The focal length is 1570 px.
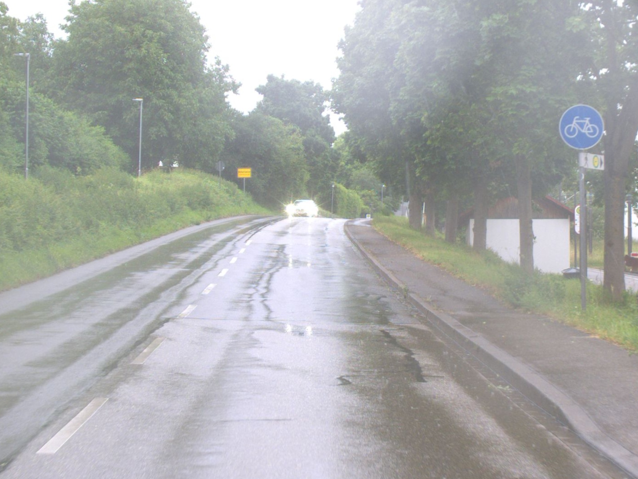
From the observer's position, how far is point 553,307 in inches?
894

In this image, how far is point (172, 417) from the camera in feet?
38.7

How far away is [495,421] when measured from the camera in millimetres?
11854

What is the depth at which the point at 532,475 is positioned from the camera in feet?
31.1

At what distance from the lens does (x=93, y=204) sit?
50.0 metres

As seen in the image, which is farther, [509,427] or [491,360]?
[491,360]

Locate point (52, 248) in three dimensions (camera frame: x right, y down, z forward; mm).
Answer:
(-5825, 200, 34253)

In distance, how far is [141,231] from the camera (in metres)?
50.2

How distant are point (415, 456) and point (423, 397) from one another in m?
3.44

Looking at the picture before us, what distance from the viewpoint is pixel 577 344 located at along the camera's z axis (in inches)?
677

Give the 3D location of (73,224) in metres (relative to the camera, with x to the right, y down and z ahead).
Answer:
(-6.43, -0.39, 41.02)

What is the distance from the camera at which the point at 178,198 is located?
72.0 m

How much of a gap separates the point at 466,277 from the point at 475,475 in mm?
23949

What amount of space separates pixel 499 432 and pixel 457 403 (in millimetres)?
1921

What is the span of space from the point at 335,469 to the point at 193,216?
60136mm

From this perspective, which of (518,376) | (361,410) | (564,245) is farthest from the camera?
(564,245)

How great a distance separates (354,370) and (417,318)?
768cm

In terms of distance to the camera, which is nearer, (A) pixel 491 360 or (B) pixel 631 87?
(A) pixel 491 360

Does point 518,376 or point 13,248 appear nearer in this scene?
point 518,376

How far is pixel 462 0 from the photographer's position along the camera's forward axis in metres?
25.8

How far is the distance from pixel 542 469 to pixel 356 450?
1308mm

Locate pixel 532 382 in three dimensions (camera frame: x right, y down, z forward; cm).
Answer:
(189, 125, 1389)

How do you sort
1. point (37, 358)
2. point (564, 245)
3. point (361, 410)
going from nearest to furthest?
point (361, 410) < point (37, 358) < point (564, 245)
